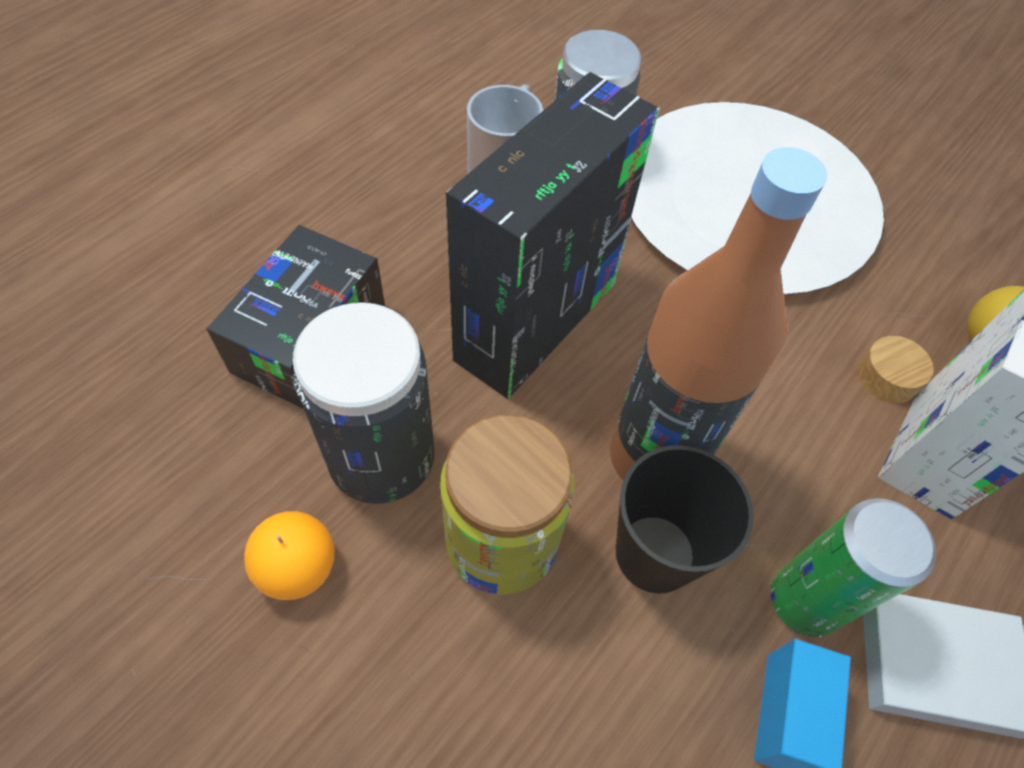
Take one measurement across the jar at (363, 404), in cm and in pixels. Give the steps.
Real size ~ 7.9 cm
Edge pixels: (310, 425), (427, 379)
Size in the image = sqrt((427 - 310)**2 + (425 - 379)**2) = 126 px
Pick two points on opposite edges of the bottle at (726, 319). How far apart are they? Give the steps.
Real size ~ 7.2 cm
Edge pixels: (662, 297), (784, 340)
Size in the image = sqrt((784 - 662)**2 + (340 - 297)**2) = 129 px
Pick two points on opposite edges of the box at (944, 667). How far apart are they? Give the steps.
Real size ~ 8.1 cm
Edge pixels: (935, 721), (956, 605)
Size in the image = sqrt((956 - 935)**2 + (721 - 605)**2) = 118 px
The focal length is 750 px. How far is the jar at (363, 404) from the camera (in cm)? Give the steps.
Depth = focal length * real size / size in the image = 750 * 7.9 / 126 = 47.0 cm
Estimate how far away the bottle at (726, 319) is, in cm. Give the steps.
Depth = focal length * real size / size in the image = 750 * 7.2 / 129 = 41.9 cm
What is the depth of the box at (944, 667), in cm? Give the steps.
Depth = focal length * real size / size in the image = 750 * 8.1 / 118 = 51.5 cm
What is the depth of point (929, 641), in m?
0.512
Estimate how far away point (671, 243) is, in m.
0.701
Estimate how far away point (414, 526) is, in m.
0.562
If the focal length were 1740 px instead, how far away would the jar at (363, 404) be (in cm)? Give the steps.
Depth = focal length * real size / size in the image = 1740 * 7.9 / 126 = 109.1 cm
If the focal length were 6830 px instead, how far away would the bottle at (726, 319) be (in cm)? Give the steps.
Depth = focal length * real size / size in the image = 6830 * 7.2 / 129 = 381.2 cm
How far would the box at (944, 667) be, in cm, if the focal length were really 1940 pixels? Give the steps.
Depth = focal length * real size / size in the image = 1940 * 8.1 / 118 = 133.2 cm
